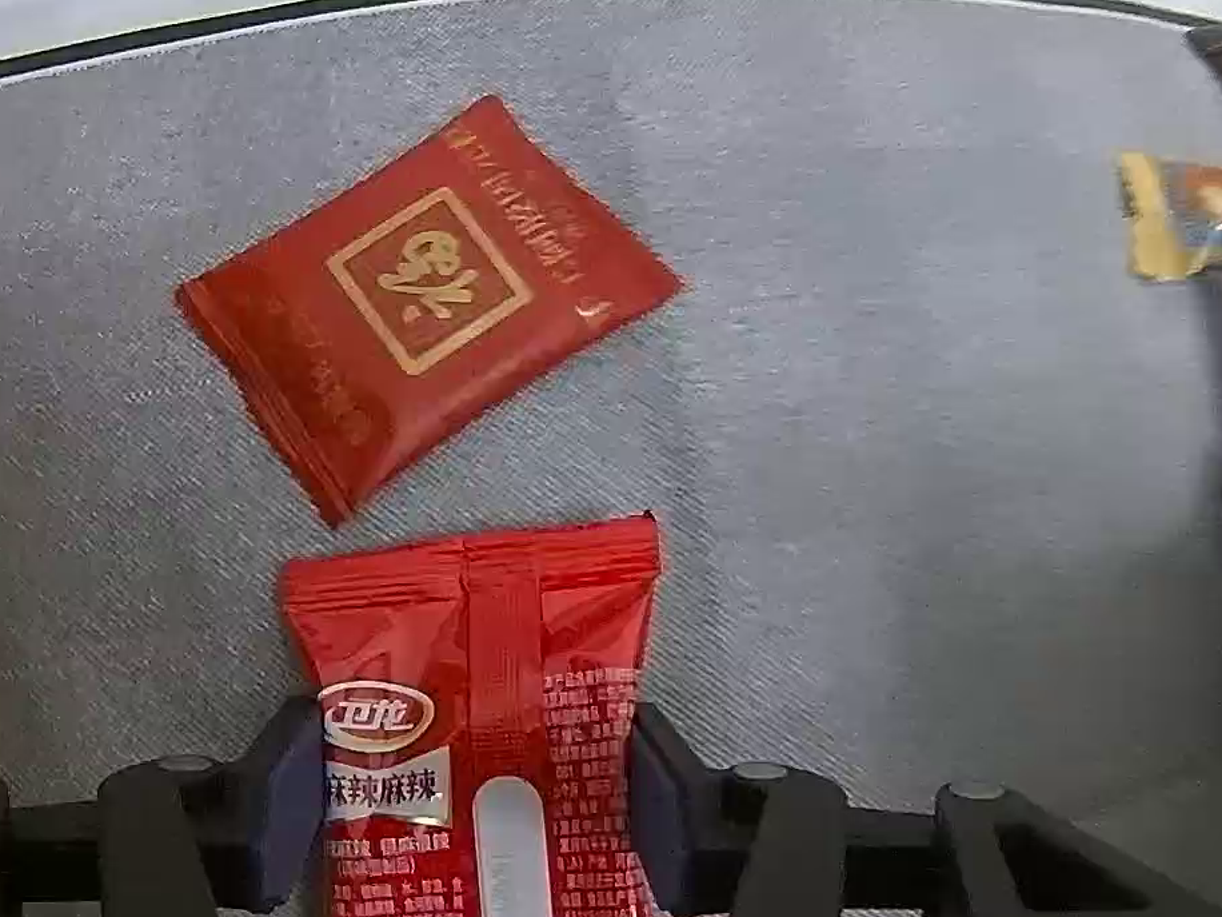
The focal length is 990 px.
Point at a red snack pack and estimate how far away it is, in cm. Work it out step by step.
Location: (470, 267)
Edges: (250, 411), (579, 186)
Apparent size = √((579 - 250)² + (411 - 186)²) = 399 px
Physical size ≈ 8.0 cm
Depth = focal length · physical size / apparent size = 990 · 8.0 / 399 = 19.8 cm
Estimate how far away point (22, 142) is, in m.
0.20
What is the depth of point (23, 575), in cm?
17.3
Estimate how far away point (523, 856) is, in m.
0.14
